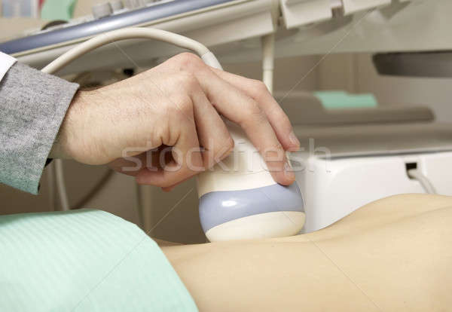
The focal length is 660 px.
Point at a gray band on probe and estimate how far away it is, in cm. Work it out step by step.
Location: (248, 203)
Edge pixels: (200, 211), (301, 195)
Apparent size = √((301 - 200)² + (211 - 195)²) = 102 px
True size ≈ 6.7 cm
Depth = focal length × true size / apparent size = 660 × 6.7 / 102 = 43.4 cm
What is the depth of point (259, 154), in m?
0.442
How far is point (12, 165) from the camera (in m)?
0.392
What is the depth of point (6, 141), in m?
0.390
